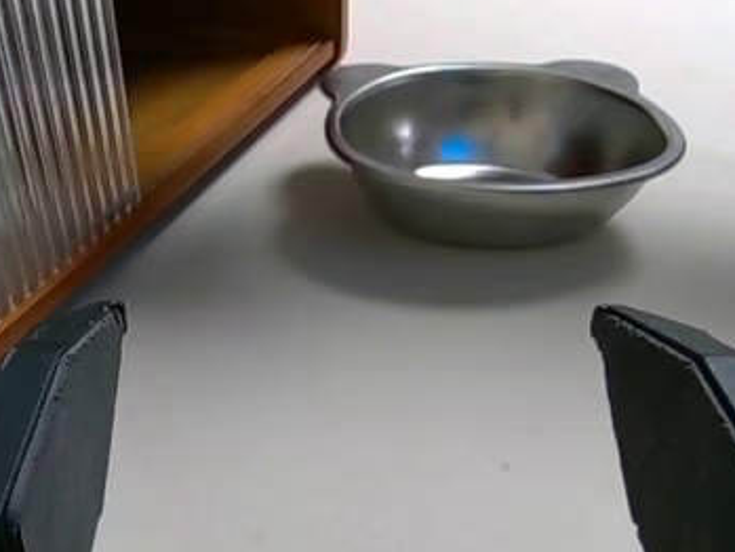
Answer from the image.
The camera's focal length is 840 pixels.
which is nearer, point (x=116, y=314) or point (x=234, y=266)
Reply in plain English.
Closer: point (x=116, y=314)
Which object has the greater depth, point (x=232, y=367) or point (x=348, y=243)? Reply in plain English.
Point (x=348, y=243) is further.
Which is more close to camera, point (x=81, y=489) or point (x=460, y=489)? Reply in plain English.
Point (x=81, y=489) is in front.
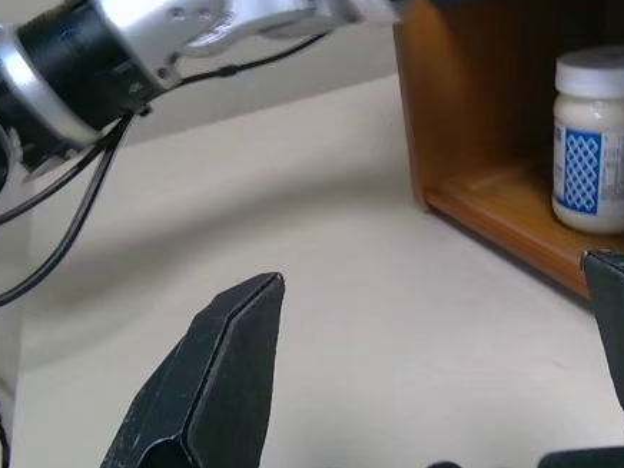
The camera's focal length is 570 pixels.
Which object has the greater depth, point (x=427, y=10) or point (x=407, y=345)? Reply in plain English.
Point (x=427, y=10) is further.
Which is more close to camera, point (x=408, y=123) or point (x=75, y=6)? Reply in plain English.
Point (x=75, y=6) is in front.
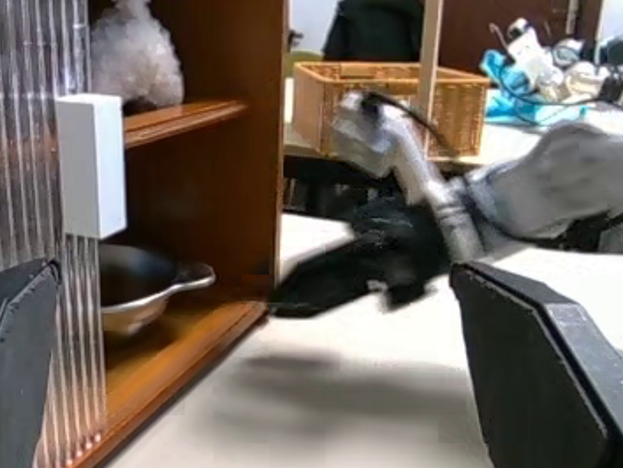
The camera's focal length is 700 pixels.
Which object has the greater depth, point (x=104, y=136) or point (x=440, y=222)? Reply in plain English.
Point (x=440, y=222) is further.
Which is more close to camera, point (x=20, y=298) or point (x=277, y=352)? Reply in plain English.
Point (x=20, y=298) is in front.
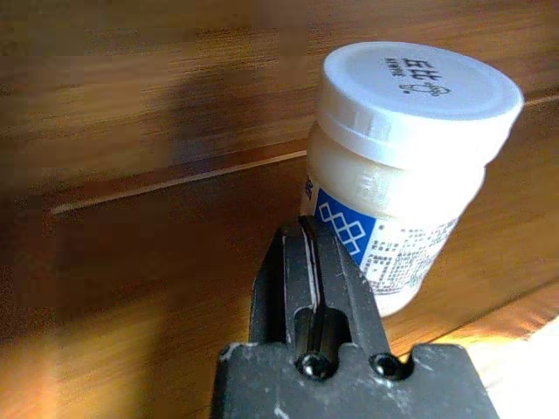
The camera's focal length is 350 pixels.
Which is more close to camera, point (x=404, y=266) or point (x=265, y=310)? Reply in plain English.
Point (x=265, y=310) is in front.
